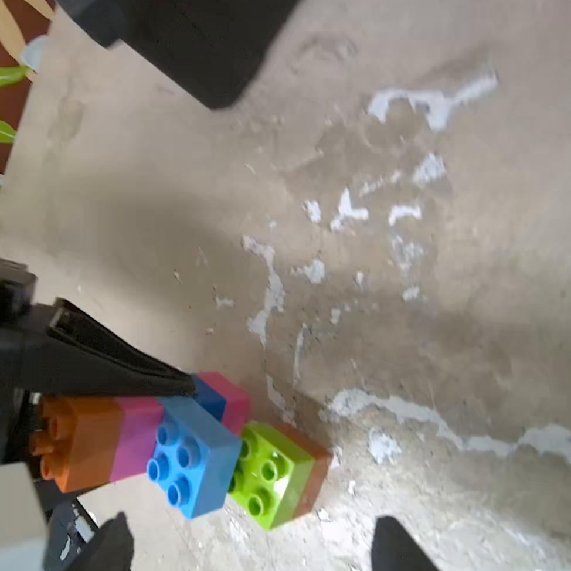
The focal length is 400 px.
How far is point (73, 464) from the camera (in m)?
0.15
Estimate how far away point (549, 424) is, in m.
0.15
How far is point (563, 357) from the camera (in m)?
0.15
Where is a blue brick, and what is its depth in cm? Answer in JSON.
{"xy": [191, 465], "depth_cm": 15.8}
